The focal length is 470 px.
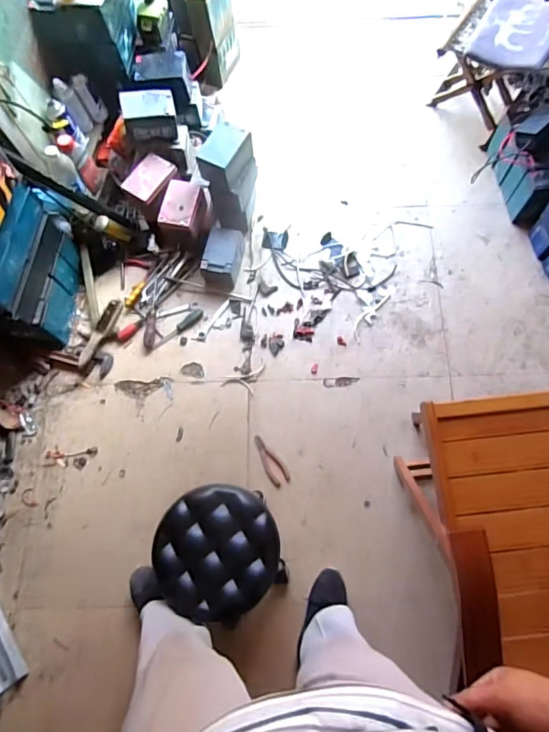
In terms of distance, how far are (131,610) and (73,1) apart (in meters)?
1.60

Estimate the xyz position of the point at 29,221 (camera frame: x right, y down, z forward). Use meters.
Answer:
(-0.641, -0.381, 1.253)

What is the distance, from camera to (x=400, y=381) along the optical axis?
1386mm

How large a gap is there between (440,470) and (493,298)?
72.0 cm

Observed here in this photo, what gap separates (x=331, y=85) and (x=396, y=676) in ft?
6.18

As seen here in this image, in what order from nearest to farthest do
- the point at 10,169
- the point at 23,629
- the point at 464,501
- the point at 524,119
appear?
the point at 464,501 → the point at 10,169 → the point at 23,629 → the point at 524,119

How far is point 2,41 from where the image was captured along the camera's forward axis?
118.6 centimetres

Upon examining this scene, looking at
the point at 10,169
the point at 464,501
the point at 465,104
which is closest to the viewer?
the point at 464,501

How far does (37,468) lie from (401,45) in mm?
1962

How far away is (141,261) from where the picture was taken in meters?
1.54

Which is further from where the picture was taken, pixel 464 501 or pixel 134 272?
pixel 134 272

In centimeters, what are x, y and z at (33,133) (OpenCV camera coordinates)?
(-65.7, -63.6, 130.0)

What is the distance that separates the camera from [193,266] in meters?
1.50

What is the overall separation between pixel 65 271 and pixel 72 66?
1.965 ft

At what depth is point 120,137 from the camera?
4.842ft

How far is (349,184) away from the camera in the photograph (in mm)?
1588

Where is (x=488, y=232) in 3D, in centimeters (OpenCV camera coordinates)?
(71.4, -44.5, 152.3)

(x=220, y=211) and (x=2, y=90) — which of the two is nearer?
(x=2, y=90)

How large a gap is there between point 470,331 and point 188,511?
97.3cm

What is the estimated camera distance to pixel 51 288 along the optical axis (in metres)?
1.39

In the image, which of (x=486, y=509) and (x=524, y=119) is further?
(x=524, y=119)

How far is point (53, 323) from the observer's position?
140.6cm

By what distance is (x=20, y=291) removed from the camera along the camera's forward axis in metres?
1.25
